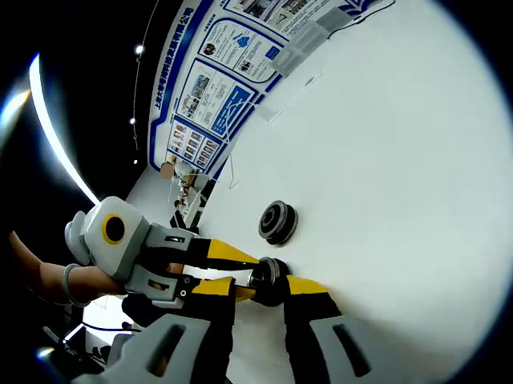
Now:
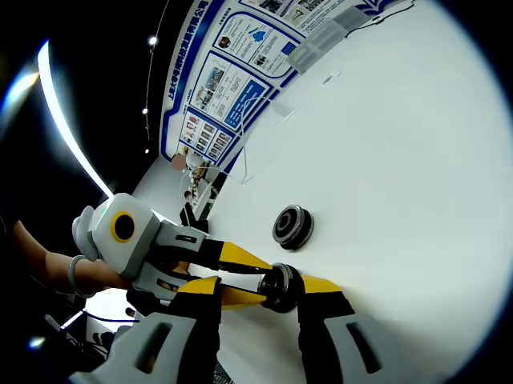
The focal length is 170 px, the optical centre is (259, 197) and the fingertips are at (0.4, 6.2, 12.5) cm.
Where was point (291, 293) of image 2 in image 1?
[278, 288]
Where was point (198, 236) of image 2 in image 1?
[186, 236]
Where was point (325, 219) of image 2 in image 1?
[308, 213]
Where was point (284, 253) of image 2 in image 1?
[270, 248]
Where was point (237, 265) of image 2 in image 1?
[225, 261]
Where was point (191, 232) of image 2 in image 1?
[179, 232]
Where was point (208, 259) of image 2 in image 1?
[197, 257]
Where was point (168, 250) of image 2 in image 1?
[158, 252]
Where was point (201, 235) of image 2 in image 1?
[189, 235]
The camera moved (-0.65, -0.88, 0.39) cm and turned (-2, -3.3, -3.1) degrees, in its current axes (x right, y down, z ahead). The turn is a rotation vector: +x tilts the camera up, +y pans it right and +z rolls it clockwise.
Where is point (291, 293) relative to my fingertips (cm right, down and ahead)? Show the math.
Match in image 1: (278, 288)
Lens distortion: too large to triangulate
Depth by eye ≈ 11.1 cm
Right of the camera ≈ 2.4 cm
Down from the camera ≈ 7.2 cm
From the fingertips = (right, down, depth) - fingertips = (2.4, 7.2, 11.1) - (0.4, 6.2, 12.5) = (2.0, 1.0, -1.4) cm
If I closed now, would that point be between the fingertips? maybe
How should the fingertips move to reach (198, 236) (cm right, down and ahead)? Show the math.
Match in image 1: (186, 236)
Lens distortion: small
Corrected for the turn = (186, 236) rotated by (2, 3.3, 3.1) degrees = (196, 225)
Parallax in y = 225 - 236 = -11 px
Pixels from centre = 225 - 197 = 28 px
Depth = (focal length · move down - pixels from centre · move ahead) / parallax = (170 · (-0.88) - 28 · 0.39) / (-11) = (-149.6 - 10.92) / (-11) = -160.52 / (-11) = 14.6 cm
Right of the camera ≈ -5.6 cm
Down from the camera ≈ 3.5 cm
From the fingertips = (right, down, depth) - fingertips = (-5.6, 3.5, 14.6) - (0.4, 6.2, 12.5) = (-6.0, -2.7, 2.1) cm
If I closed now, would that point be between the fingertips? no
